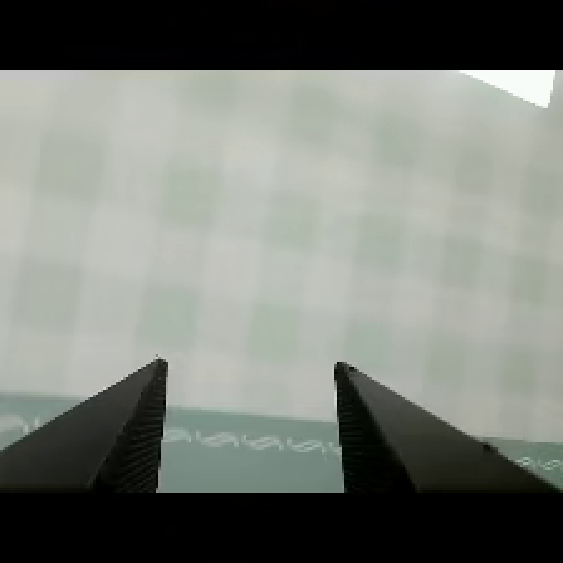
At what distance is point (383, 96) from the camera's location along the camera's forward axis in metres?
0.451

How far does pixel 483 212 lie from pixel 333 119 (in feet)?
0.495

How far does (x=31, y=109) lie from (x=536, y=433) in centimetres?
45.9

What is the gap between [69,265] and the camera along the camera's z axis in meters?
0.376

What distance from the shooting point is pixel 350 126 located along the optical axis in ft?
1.451

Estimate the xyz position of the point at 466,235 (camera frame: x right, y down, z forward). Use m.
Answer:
(0.163, -0.045, 0.483)

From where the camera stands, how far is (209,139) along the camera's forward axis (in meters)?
0.404

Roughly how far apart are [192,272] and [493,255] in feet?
0.829

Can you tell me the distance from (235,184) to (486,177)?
21.4cm

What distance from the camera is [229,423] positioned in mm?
415

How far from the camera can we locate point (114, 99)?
380 mm

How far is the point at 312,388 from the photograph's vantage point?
43.7cm

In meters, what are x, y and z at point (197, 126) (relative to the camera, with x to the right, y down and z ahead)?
(-0.043, -0.109, 0.401)

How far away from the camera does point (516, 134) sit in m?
0.496

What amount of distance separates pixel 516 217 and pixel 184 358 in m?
0.298

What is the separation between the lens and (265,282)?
0.424 meters

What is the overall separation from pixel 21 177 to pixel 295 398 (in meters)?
0.233

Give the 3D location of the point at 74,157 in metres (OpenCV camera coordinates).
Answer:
(-0.116, -0.083, 0.373)
